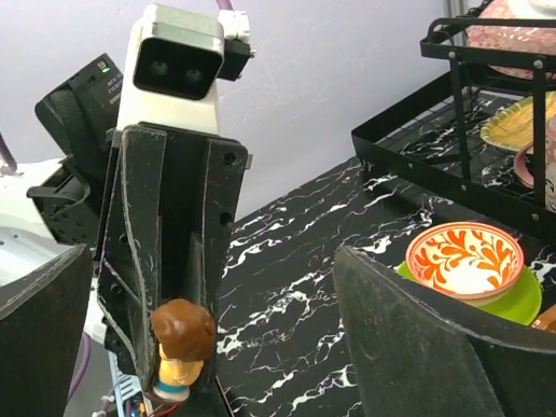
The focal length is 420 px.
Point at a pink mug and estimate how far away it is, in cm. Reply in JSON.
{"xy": [520, 158], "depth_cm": 54.2}
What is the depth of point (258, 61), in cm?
73.6
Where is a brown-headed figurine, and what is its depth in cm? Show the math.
Pixel: (183, 325)
Edges: (159, 350), (213, 349)
Span in the image = sqrt((213 - 159)**2 + (350 - 349)**2) = 54 px
True span ~ 2.1 cm
Distance = focal length * true span / span in the image = 420 * 2.1 / 54 = 16.3 cm
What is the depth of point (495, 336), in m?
0.071
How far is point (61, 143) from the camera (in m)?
0.307
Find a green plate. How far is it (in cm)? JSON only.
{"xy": [518, 305], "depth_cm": 44.8}
